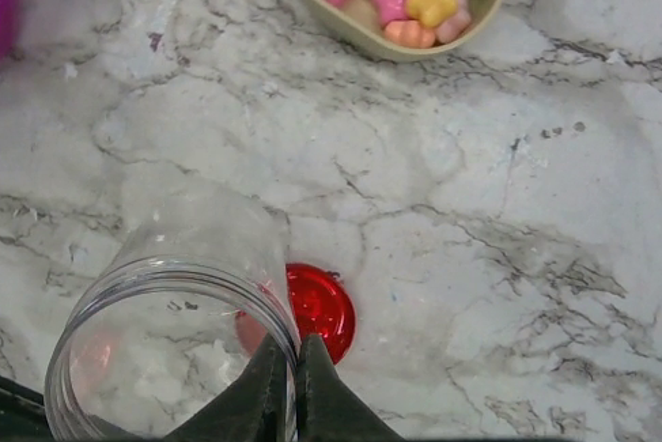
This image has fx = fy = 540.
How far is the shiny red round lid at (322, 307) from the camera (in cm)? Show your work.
True size ≈ 5.7 cm
Edge pixels: (309, 265), (339, 361)
Size in the image = √((339 - 309)² + (361 - 265)²) = 101 px
Depth = focal length · true size / size in the image = 540 · 5.7 / 101 = 30.5 cm
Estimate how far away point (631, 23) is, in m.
0.270
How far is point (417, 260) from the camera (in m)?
0.298
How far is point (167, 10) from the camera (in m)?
0.262
